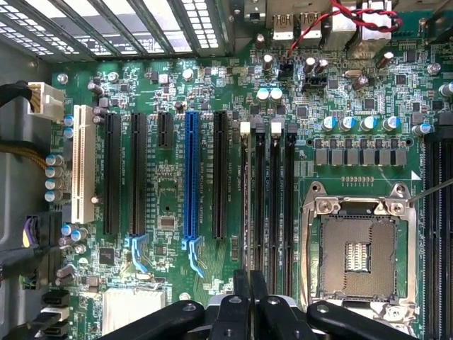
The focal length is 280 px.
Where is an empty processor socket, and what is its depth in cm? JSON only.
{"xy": [357, 251], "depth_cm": 19.2}
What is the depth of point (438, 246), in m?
0.183
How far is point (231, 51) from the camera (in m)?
0.199
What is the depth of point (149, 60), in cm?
21.1
